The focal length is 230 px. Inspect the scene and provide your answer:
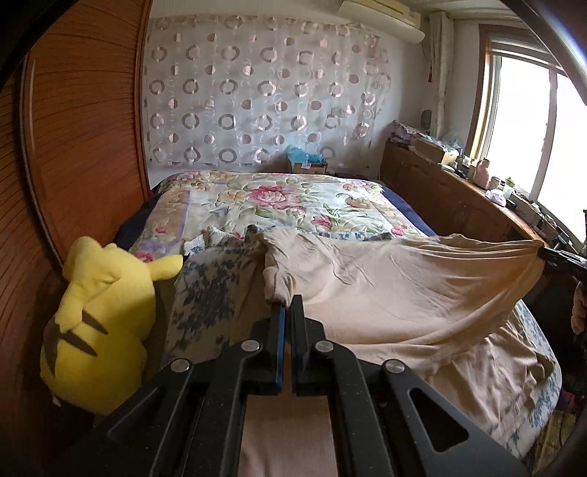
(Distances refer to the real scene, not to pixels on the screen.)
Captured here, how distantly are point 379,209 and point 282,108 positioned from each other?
4.125 feet

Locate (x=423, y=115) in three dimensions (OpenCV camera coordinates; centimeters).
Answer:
(147.6, -143.6, 182.4)

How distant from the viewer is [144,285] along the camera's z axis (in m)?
0.434

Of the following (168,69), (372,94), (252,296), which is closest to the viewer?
(252,296)

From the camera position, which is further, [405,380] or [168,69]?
[168,69]

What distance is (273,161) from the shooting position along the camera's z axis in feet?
6.556

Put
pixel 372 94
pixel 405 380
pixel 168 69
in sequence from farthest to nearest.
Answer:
pixel 372 94 > pixel 168 69 > pixel 405 380

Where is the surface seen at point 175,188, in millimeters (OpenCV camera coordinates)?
(-591, -308, 1063)

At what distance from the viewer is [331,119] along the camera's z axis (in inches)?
72.18

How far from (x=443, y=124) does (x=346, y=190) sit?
1486 millimetres

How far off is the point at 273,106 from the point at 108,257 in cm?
183.9

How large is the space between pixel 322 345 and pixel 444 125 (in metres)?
2.502

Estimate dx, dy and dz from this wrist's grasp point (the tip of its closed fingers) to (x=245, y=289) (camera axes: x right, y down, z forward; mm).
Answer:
(-53, 19, 154)

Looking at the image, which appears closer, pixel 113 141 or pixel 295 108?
pixel 113 141

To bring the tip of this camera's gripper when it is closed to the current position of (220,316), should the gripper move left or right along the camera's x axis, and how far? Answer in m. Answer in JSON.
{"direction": "left", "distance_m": 0.079}

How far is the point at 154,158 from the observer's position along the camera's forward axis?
1.722 meters

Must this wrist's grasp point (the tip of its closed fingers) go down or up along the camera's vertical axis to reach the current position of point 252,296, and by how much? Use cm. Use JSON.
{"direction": "down", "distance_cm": 2.5}

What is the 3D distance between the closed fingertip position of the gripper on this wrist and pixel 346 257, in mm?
115

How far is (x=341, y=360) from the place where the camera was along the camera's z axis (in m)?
0.065

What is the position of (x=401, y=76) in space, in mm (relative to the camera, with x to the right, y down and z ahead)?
(1158, -1732, 1597)

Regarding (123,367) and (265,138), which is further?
(265,138)

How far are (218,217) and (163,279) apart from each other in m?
0.460

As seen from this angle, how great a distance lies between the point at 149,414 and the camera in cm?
4.3

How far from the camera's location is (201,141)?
5.726 ft

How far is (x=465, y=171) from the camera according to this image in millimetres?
1420

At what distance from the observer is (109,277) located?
336 mm

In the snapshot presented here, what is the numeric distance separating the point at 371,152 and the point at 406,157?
1.296 feet
